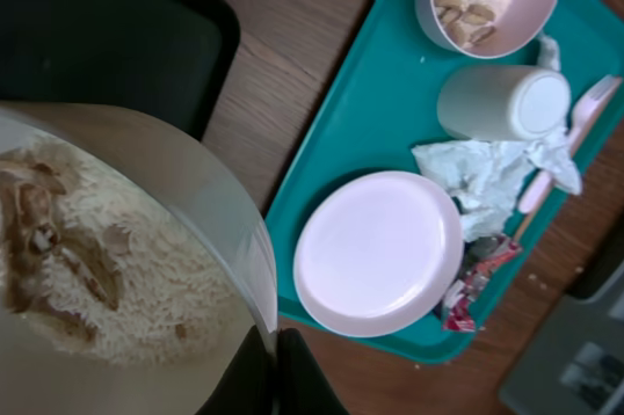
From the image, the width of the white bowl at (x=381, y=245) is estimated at 0.186 m.
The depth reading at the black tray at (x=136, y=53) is 0.305 m.
